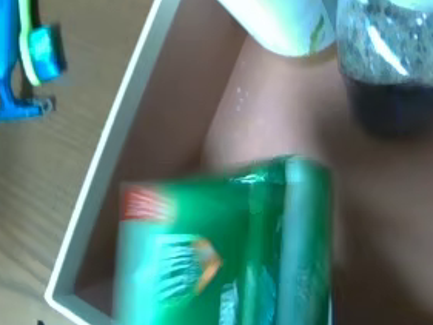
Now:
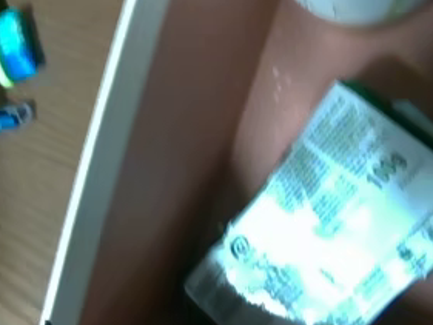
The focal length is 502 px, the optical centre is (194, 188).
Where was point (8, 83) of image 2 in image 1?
[36, 82]
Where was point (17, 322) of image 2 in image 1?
[23, 275]
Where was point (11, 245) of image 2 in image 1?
[24, 211]
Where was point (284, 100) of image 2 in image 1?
[243, 108]
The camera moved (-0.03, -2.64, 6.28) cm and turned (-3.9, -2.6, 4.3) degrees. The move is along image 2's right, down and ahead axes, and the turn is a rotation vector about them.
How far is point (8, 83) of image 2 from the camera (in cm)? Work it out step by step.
Match in image 1: (36, 82)
Lens distortion: small
With the camera's turn undone = (36, 82) rotated by (3.9, 2.6, -4.3) degrees = (50, 59)
Disparity in x = 50 − 8 = 42 px
Pixels from centre = 50 − 194 = -144 px
Depth = (focal length × move right − pixels from centre × move ahead) ÷ disparity = (502 × (-0.03) − (-144) × 6.28) ÷ 42 = (-15.06 − (-904.32)) ÷ 42 = 889.26 ÷ 42 = 21.2 cm
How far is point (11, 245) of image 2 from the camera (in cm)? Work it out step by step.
Match in image 1: (24, 211)
Lens distortion: small
With the camera's turn undone = (24, 211) rotated by (3.9, 2.6, -4.3) degrees = (50, 188)
Disparity in y = 188 − 245 = -57 px
Pixels from centre = 188 − 188 = 0 px
Depth = (focal length × move down − pixels from centre × move ahead) ÷ disparity = (502 × (-2.64) − 0 × 6.28) ÷ (-57) = (-1325.28 − 0) ÷ (-57) = -1325.28 ÷ (-57) = 23.3 cm
